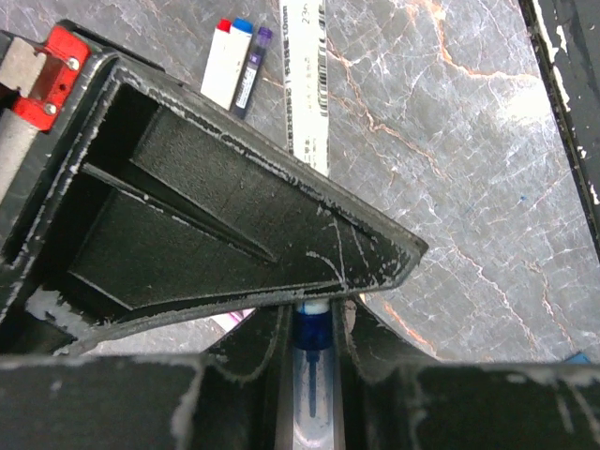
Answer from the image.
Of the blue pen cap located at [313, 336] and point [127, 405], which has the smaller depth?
Pretty sure it's point [127, 405].
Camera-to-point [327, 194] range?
I'd say 9.8 centimeters.
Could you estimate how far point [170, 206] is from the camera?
It's about 9.9 centimeters away.
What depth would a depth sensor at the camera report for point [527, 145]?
About 26.7 centimeters from the camera.
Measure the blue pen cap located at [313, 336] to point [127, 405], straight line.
Best guess: 7.7 centimeters.
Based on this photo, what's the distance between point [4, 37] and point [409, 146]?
I get 25.4 centimeters.
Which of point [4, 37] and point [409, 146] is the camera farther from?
Point [409, 146] is farther.
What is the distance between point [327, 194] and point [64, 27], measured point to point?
~6.3 centimeters
